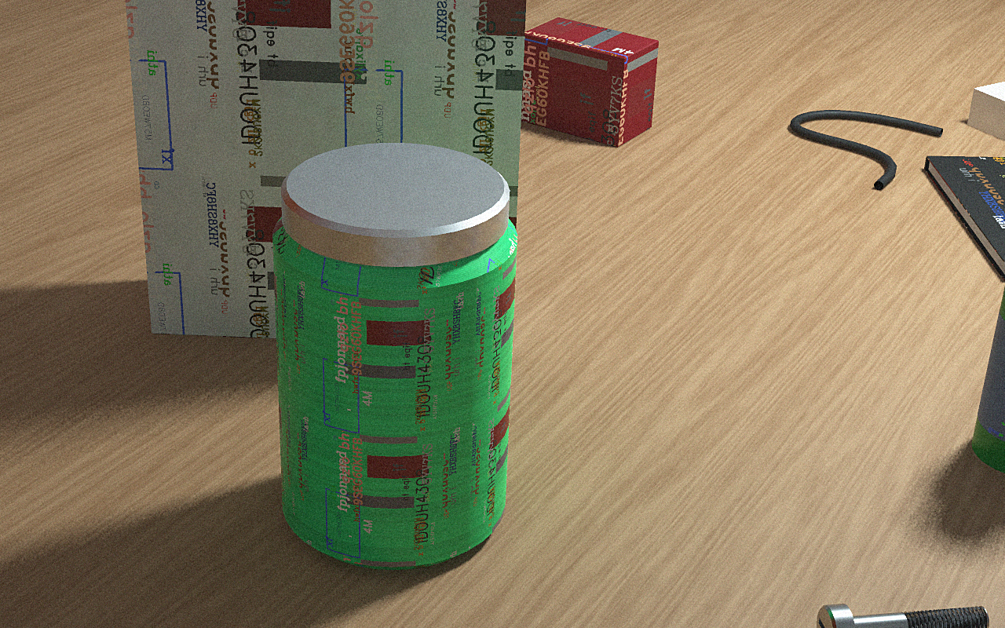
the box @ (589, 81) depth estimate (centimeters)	97.7
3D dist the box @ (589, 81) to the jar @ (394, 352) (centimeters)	46.9
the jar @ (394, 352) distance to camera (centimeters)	54.5
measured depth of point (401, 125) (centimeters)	69.9
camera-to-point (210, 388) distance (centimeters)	71.0
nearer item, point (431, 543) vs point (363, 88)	point (431, 543)
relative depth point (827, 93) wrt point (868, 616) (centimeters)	52.8
